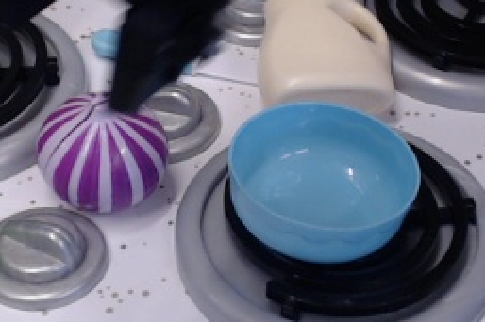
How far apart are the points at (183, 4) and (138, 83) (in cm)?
3.2
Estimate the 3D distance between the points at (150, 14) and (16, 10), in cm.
7.3
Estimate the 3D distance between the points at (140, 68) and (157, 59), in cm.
0.8
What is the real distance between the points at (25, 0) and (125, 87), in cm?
5.5
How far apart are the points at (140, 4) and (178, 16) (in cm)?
1.3
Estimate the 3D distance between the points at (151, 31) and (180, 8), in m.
0.010
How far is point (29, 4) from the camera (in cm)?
38.1
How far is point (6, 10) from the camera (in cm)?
37.2
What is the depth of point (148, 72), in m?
0.336
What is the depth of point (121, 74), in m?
0.346
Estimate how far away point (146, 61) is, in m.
0.332
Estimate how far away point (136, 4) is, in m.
0.329
